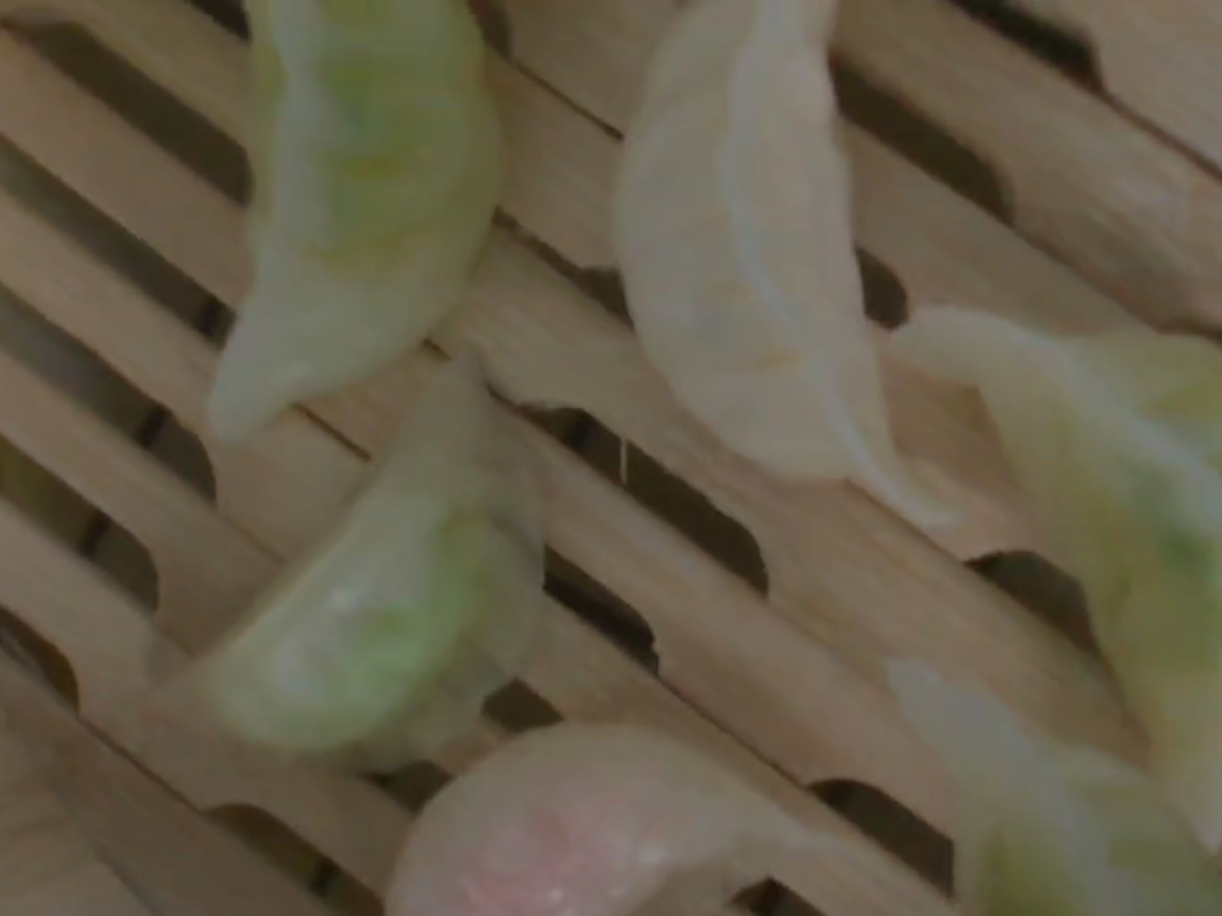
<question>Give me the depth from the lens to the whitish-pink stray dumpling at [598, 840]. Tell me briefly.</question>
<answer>It's roughly 16.6 cm from the lens.</answer>
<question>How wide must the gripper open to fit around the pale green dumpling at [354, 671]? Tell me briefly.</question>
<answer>Just about 2.5 cm.</answer>
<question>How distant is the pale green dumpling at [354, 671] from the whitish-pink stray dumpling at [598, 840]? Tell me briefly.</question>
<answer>Around 3.0 cm, point to point.</answer>
